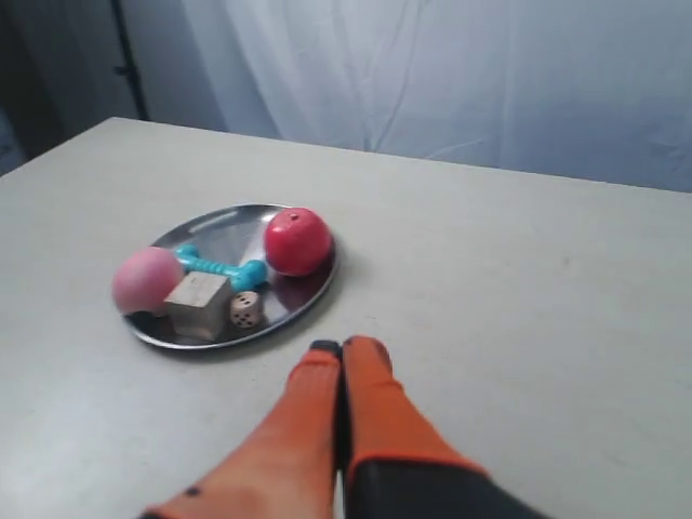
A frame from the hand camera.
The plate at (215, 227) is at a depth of 28.9 inches.
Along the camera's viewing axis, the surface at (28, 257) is 29.5 inches out.
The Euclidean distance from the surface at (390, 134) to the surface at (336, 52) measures 7.1 inches.
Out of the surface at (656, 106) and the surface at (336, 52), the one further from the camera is the surface at (336, 52).
